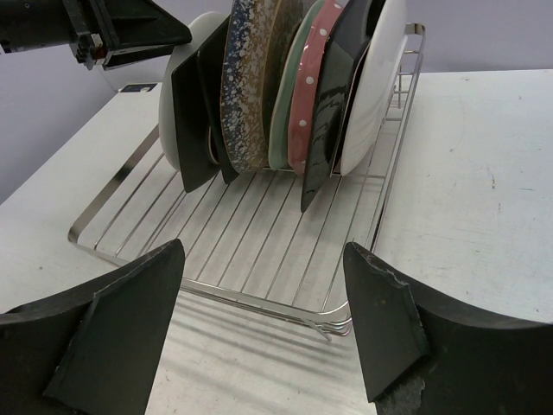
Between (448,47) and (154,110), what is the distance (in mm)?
574

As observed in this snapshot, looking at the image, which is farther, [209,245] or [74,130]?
[74,130]

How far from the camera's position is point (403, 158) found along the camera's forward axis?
44.2 centimetres

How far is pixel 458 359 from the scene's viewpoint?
0.193ft

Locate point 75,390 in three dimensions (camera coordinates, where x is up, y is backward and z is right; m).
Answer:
(-0.038, -0.072, -0.043)

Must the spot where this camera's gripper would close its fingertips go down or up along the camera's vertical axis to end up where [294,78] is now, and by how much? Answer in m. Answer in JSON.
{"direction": "up", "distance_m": 0.143}

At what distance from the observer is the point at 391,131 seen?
0.48m

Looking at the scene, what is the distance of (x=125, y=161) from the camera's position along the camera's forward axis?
62.0 cm

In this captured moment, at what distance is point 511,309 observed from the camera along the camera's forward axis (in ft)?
0.96

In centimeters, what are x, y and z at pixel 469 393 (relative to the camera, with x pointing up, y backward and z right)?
(-3.3, -6.0, 3.5)

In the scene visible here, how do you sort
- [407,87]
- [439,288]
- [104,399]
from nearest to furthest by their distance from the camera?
1. [104,399]
2. [439,288]
3. [407,87]

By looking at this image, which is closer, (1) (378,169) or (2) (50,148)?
(1) (378,169)

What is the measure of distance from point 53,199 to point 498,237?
0.70 metres

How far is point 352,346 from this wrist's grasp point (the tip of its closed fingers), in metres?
0.21

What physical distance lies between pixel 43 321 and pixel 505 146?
1.582 ft

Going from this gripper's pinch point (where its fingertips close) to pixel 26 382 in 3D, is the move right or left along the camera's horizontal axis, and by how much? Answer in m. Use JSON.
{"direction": "left", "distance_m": 0.038}

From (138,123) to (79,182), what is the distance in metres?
0.18

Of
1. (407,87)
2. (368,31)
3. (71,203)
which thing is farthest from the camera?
(71,203)

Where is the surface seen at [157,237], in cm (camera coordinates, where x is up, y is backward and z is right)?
(-3.5, -47.9, -16.9)

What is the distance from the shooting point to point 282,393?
303mm

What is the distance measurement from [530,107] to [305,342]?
0.41 m

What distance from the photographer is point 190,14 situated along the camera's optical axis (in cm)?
64.1

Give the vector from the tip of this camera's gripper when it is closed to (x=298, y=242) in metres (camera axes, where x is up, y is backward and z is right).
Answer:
(-0.019, -0.257, 0.032)

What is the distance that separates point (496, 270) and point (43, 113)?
2.946 ft

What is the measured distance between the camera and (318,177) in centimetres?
36.7

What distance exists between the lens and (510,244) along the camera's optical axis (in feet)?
1.08
